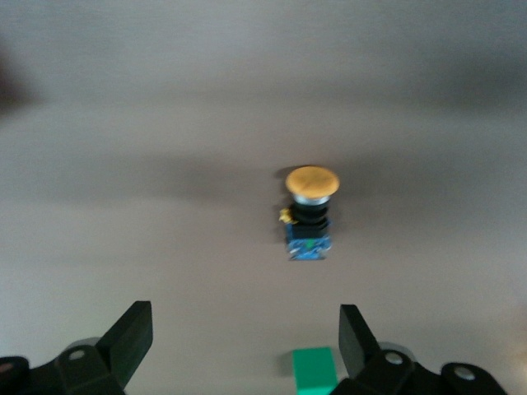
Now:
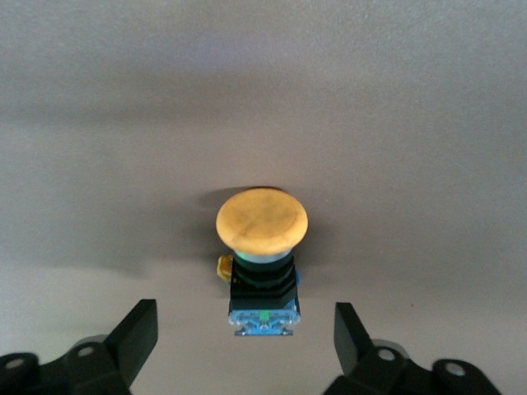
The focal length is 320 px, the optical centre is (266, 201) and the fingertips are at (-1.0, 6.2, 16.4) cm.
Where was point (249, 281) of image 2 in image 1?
[302, 218]
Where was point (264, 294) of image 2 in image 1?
[310, 228]
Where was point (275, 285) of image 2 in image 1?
[317, 222]
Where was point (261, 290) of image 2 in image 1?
[309, 225]
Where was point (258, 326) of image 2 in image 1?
[305, 252]
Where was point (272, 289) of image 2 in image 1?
[316, 224]
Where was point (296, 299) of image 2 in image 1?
[329, 233]
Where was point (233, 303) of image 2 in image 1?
[291, 235]
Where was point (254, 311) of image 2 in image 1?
[304, 240]
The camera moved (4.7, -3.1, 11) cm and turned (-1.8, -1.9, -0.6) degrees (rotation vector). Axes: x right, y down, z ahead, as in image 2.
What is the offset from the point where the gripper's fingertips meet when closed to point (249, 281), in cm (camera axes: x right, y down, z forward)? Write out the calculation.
In image 1: (302, 218)
Lens distortion: small
Without the rotation = (302, 218) rotated by (1.8, 1.9, 0.6) degrees = (313, 208)
Shift in y = 208 − 281 = -73 px
Pixels from centre = 208 − 201 = 7 px
Depth = (focal length × move down − pixels from centre × move ahead) ÷ shift = (320 × (-3.1) − 7 × 11) ÷ (-73) = (-992 − 77) ÷ (-73) = -1069 ÷ (-73) = 14.6 cm
Right of the camera = (x − centre x) × depth ÷ focal length = (249 − 266) × 14.6 ÷ 320 = -0.8 cm
Down from the camera = (y − centre y) × depth ÷ focal length = (281 − 201) × 14.6 ÷ 320 = 3.6 cm
Offset = (right, down, depth) − fingertips = (-0.8, 3.6, 14.6) − (-1.0, 6.2, 16.4) = (0.2, -2.6, -1.8) cm
Is that point where the fingertips would close? no
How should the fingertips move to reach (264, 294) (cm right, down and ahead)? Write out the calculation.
In image 1: (310, 228)
Lens distortion: small
Without the rotation = (310, 228) rotated by (1.8, 1.9, 0.6) degrees = (321, 219)
Shift in y = 219 − 294 = -75 px
Pixels from centre = 219 − 201 = 18 px
Depth = (focal length × move down − pixels from centre × move ahead) ÷ shift = (320 × (-3.1) − 18 × 11) ÷ (-75) = (-992 − 198) ÷ (-75) = -1190 ÷ (-75) = 15.9 cm
Right of the camera = (x − centre x) × depth ÷ focal length = (264 − 266) × 15.9 ÷ 320 = -0.1 cm
Down from the camera = (y − centre y) × depth ÷ focal length = (294 − 201) × 15.9 ÷ 320 = 4.6 cm
Offset = (right, down, depth) − fingertips = (-0.1, 4.6, 15.9) − (-1.0, 6.2, 16.4) = (0.9, -1.6, -0.5) cm
Is that point where the fingertips would close? maybe
